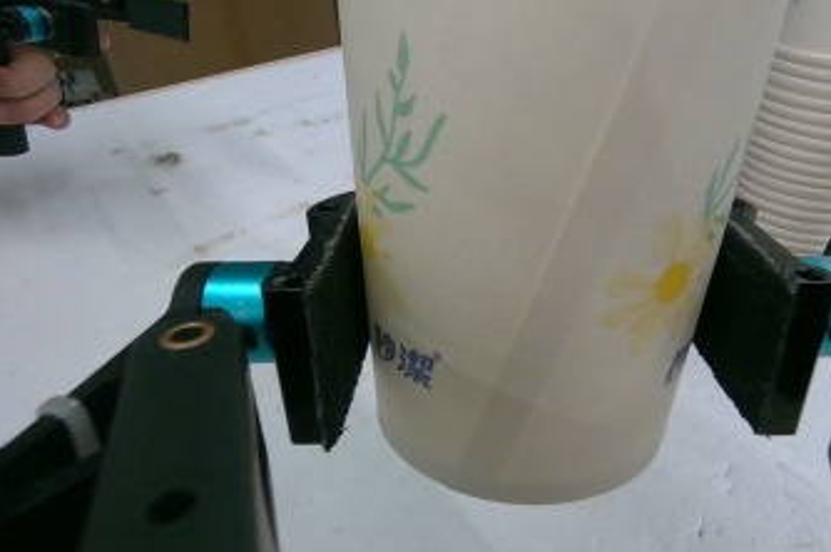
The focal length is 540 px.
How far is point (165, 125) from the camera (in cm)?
46.7
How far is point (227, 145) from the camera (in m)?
0.429
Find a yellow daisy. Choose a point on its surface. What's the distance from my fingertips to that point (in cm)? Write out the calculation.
Where the fingertips would meet: at (524, 289), depth: about 11.2 cm
Yellow daisy: at (660, 292), depth: about 6.7 cm
Ahead = object depth - fingertip depth = 6.7 - 11.2 = -4.5 cm
Right of the fingertips: about 1.3 cm
Down from the fingertips: about -0.2 cm
Straight-line distance = sqrt(ahead^2 + right^2 + down^2) = sqrt((-4.5)^2 + 1.3^2 + (-0.2)^2) = 4.7 cm
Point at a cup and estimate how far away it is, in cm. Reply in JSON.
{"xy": [553, 95], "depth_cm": 5.5}
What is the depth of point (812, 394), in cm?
21.4
